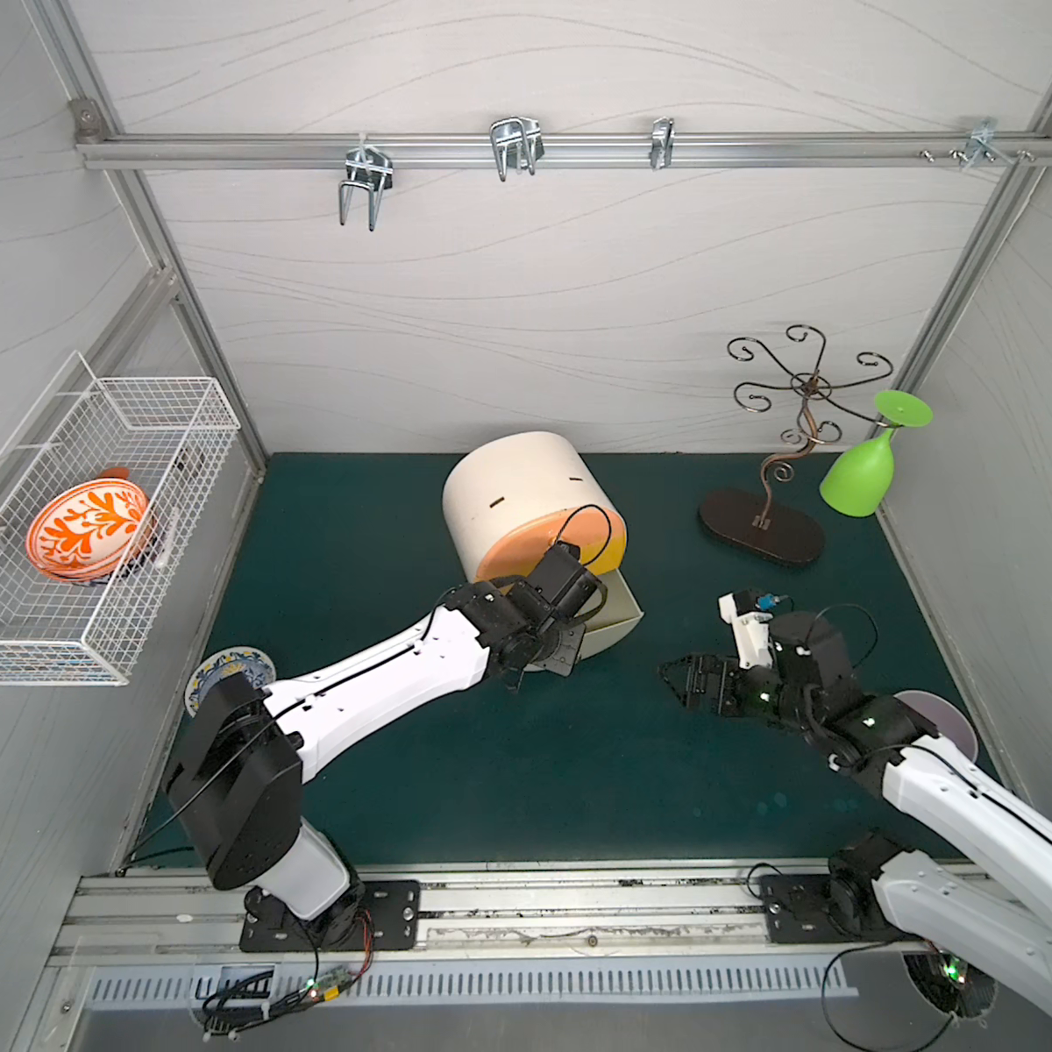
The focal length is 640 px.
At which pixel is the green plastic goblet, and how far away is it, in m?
(857, 485), 0.888 m
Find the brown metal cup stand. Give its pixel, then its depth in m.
(764, 527), 1.114 m
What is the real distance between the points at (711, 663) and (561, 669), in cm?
17.0
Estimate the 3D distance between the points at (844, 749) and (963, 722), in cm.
38.1
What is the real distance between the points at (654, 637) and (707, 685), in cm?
20.6
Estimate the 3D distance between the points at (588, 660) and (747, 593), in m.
0.284
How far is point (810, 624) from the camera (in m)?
0.598
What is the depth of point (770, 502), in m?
1.078
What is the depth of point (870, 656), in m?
0.651
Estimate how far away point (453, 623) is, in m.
0.564
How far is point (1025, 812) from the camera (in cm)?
49.8
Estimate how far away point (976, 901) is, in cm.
57.3
